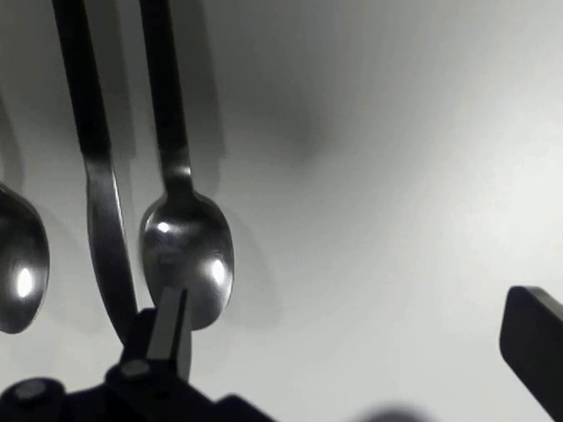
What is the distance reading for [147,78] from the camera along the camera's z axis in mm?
235

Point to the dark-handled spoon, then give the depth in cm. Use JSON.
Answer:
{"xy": [170, 132], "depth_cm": 23.8}

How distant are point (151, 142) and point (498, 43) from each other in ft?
0.471

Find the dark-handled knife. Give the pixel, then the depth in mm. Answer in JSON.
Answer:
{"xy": [94, 146], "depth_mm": 239}

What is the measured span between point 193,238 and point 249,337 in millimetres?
62

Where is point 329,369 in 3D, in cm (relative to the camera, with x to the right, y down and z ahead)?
(2.3, 7.7, 27.7)

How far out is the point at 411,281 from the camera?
10.40 inches

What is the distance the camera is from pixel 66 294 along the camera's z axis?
0.262 m

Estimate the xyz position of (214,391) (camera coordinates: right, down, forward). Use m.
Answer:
(-0.034, 0.090, 0.280)

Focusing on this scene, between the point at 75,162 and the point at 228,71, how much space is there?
0.251ft

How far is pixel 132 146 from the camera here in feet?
0.796

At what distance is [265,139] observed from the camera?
0.243 m

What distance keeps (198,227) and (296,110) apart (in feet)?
0.208

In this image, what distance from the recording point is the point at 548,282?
26.6cm

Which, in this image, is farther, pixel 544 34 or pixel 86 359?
pixel 86 359

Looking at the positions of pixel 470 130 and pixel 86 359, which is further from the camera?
pixel 86 359

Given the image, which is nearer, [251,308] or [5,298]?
[5,298]

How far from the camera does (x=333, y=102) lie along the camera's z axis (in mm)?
240

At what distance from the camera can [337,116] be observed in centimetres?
24.1
